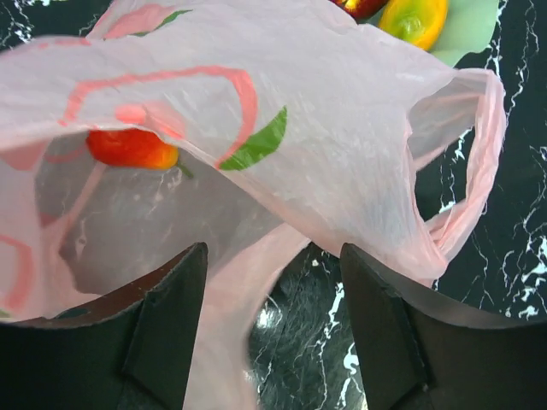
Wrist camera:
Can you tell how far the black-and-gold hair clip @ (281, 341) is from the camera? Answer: not in frame
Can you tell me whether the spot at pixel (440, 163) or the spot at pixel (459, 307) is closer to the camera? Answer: the spot at pixel (459, 307)
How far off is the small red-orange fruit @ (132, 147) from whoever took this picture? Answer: 12.0 inches
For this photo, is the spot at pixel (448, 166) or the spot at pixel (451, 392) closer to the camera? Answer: the spot at pixel (451, 392)
